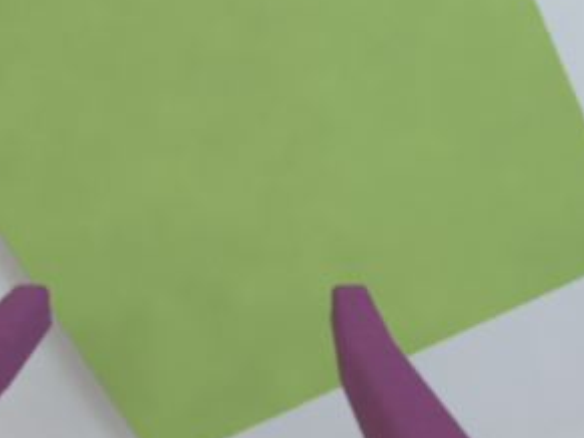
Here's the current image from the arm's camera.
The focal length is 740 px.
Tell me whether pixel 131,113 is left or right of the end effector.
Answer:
left
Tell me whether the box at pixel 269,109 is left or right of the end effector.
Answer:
right
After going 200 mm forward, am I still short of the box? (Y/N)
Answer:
N
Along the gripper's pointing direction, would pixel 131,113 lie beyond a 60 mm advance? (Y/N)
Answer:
Y
